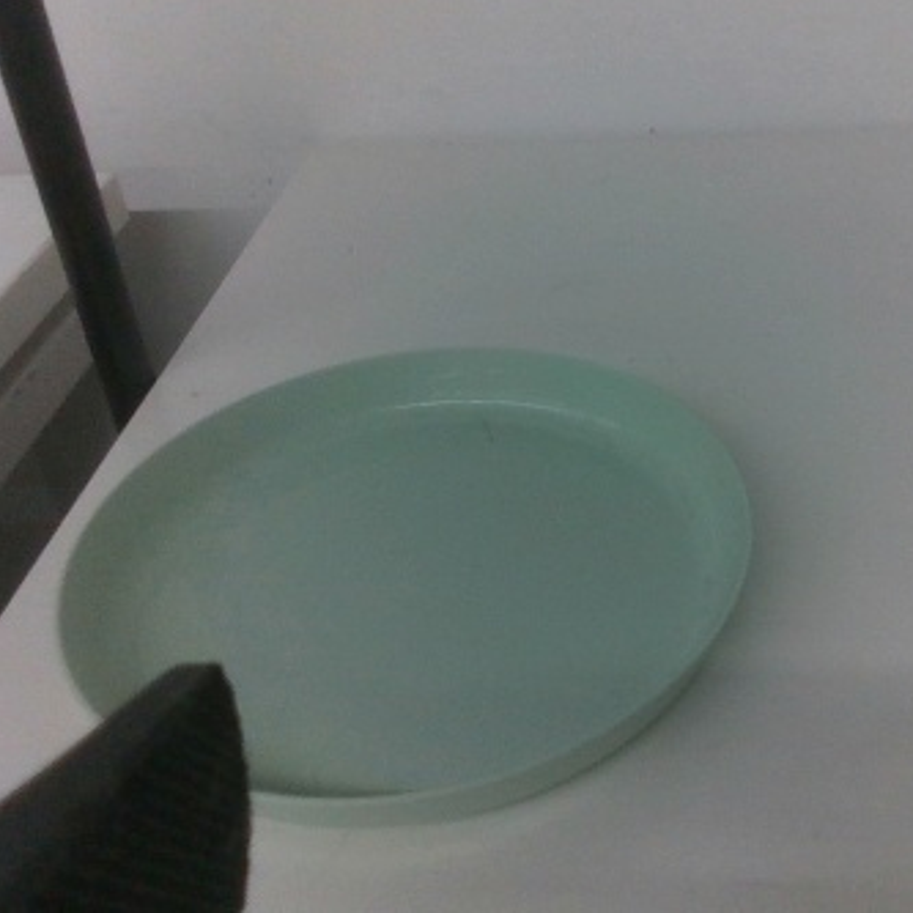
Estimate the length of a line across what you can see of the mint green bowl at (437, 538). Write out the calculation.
Real size ≈ 18.2 cm
Opposite edges: (62, 616), (745, 559)
Size in pixels = √((745 − 62)² + (616 − 559)²) = 685 px
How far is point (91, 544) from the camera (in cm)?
35.4
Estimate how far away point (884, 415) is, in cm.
41.2
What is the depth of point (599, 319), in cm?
47.9
